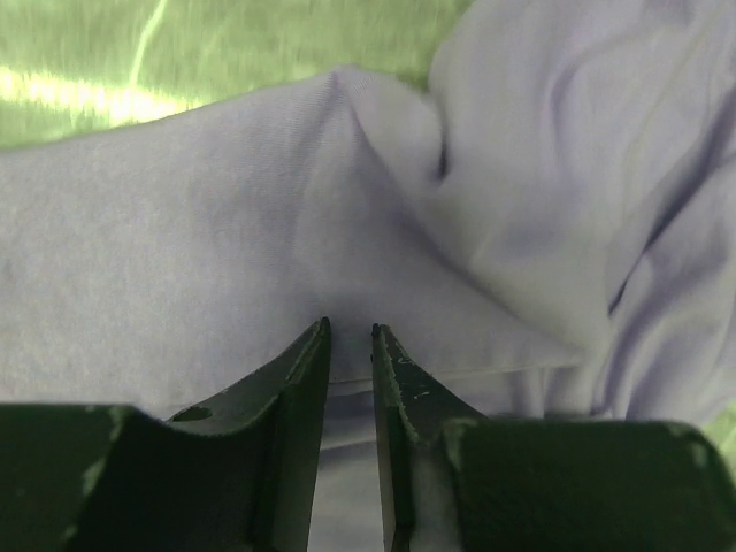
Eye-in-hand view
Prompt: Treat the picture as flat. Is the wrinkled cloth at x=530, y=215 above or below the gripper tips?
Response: above

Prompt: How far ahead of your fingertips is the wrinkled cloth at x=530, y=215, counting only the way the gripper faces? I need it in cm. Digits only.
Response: 3.8

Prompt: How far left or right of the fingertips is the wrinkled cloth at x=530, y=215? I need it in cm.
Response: 6.3 right

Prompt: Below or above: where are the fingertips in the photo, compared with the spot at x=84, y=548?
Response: above

